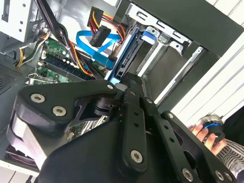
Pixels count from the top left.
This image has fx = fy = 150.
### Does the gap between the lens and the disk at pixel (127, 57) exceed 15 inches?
Nope

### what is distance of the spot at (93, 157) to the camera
0.065 metres

